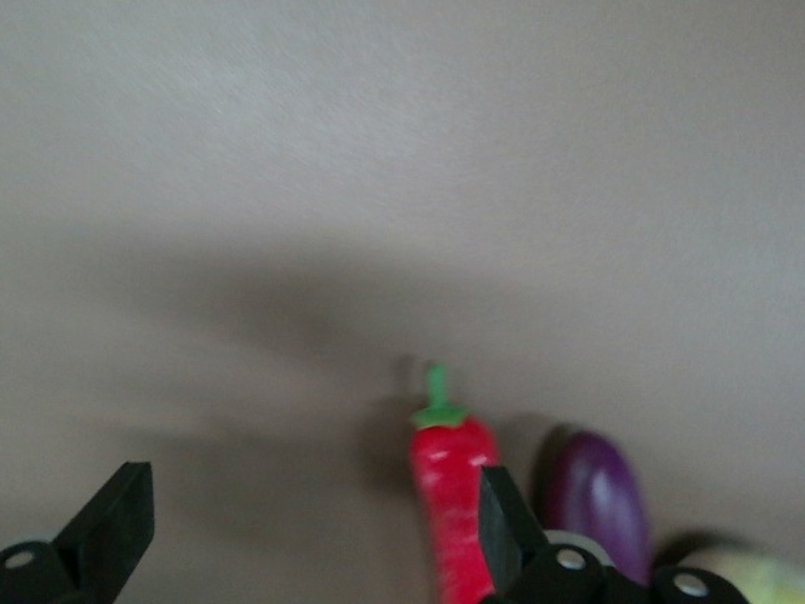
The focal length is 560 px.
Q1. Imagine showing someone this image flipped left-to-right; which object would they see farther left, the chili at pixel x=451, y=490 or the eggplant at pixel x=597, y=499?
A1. the eggplant

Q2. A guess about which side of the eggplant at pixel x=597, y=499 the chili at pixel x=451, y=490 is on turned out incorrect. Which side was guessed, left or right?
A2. right

